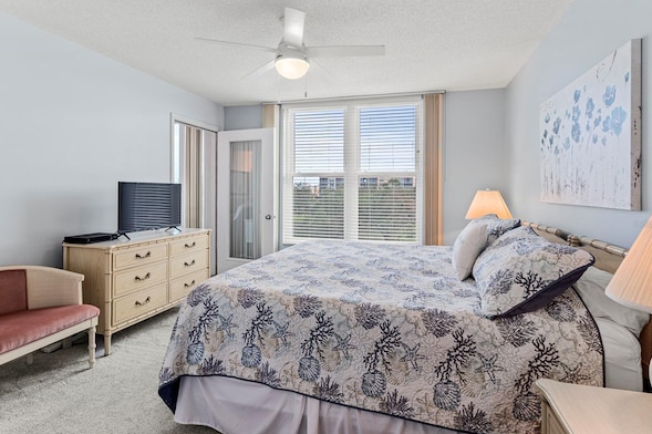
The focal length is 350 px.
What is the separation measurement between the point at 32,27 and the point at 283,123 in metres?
2.91

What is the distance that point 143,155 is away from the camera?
382cm

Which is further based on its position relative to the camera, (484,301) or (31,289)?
(31,289)

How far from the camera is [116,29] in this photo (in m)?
2.79

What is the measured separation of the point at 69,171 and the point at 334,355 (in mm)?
2881

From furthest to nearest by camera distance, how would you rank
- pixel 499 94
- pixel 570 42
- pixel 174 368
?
pixel 499 94 → pixel 570 42 → pixel 174 368

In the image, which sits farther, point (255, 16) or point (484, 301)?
point (255, 16)

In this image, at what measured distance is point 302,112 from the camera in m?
5.06

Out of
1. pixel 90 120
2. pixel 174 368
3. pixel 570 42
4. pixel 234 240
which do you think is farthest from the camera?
pixel 234 240

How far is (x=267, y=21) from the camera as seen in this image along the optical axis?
2657 mm

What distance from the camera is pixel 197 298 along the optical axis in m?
1.87

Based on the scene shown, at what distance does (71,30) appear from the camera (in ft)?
9.21

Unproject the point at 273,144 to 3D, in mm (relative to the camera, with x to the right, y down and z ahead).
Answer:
(-714, -988, 4788)

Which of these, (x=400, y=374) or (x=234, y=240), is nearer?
(x=400, y=374)

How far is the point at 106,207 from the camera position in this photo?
339 cm

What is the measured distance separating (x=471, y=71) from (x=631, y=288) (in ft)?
11.1

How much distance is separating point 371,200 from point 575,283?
331 centimetres

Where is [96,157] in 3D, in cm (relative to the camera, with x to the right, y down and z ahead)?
(-217, -56, 327)

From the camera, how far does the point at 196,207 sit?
18.7 ft

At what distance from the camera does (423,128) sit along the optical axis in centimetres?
458

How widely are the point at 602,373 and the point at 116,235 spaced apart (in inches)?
137

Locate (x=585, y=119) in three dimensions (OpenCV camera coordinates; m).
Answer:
(1.57, -0.59, 2.16)

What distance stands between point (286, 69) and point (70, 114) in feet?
6.51
